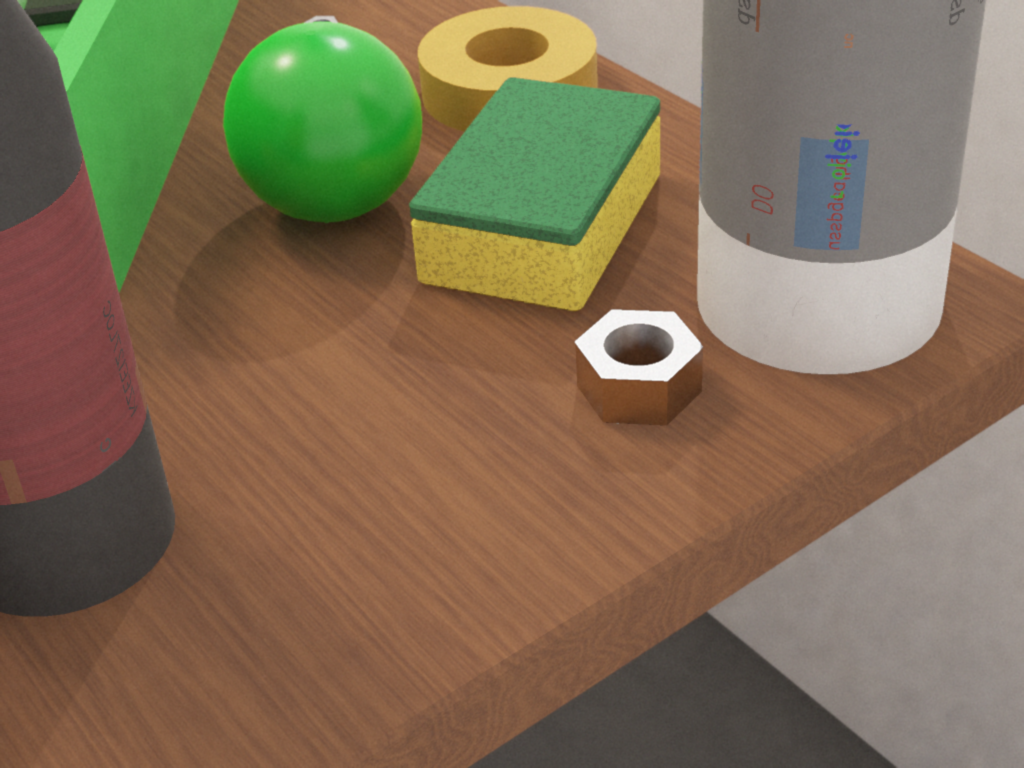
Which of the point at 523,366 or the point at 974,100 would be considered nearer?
the point at 523,366

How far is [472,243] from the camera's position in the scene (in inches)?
19.85

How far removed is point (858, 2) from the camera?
0.402m

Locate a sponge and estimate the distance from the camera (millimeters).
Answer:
(537, 192), 505 millimeters

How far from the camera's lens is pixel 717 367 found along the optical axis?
0.483 m

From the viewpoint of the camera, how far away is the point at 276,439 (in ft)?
1.536

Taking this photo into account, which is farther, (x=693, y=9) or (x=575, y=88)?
(x=693, y=9)

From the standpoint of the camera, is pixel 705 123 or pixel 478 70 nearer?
pixel 705 123

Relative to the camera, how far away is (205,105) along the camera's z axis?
0.627 m

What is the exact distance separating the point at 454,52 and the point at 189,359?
7.03 inches

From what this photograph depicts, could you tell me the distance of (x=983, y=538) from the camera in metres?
1.141

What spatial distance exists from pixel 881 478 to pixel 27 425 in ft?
0.790

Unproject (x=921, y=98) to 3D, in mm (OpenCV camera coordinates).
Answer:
(108, -75, 423)

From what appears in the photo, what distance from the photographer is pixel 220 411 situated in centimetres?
48.0

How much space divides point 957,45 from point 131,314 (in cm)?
26.8

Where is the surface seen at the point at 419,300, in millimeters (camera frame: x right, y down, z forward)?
(-30, -27, 518)

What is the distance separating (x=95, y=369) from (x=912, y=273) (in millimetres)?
230

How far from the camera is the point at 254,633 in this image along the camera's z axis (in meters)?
0.409

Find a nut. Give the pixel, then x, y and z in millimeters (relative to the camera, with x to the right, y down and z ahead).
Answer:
(643, 385), at (37, 0, 455)
